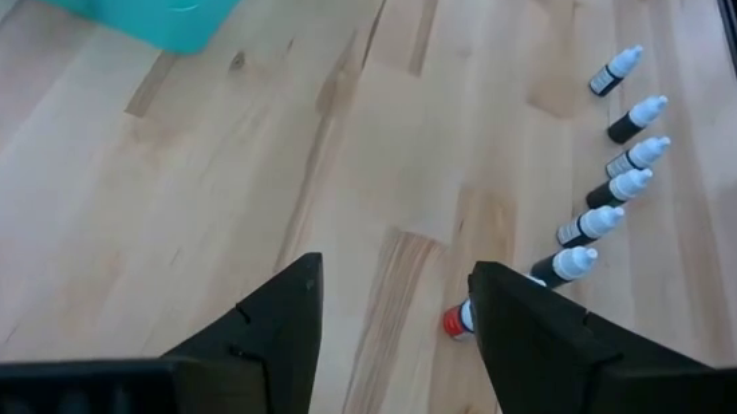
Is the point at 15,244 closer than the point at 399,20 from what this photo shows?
Yes

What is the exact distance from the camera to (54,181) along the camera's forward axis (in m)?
0.232

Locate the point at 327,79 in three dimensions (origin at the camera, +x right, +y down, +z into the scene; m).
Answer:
(-0.029, -0.091, 0.308)

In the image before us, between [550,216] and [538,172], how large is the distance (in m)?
0.035

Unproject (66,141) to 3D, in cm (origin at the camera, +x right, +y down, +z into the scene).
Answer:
(-17.3, -3.8, 24.2)

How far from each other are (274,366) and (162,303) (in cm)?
18.5

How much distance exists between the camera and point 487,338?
0.095m

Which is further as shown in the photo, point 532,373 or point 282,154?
point 282,154

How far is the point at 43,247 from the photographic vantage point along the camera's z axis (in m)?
0.218

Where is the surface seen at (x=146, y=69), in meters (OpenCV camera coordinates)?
(-0.143, -0.089, 0.275)

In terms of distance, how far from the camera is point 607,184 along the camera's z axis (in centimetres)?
30.6

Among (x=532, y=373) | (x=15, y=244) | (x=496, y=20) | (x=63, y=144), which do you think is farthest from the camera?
(x=496, y=20)

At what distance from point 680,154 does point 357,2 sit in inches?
11.83

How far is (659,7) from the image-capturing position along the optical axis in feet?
1.503

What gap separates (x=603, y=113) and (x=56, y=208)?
0.399 meters

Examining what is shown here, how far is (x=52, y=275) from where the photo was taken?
0.213 metres

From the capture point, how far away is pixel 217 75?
286 millimetres

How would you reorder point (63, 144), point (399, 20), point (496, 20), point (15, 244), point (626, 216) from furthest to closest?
point (496, 20)
point (399, 20)
point (626, 216)
point (63, 144)
point (15, 244)

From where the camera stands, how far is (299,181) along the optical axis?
269 mm

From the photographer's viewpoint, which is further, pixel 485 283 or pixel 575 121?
pixel 575 121

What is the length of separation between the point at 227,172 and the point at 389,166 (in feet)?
0.340

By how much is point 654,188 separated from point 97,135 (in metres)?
0.398

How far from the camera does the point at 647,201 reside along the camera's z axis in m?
0.336
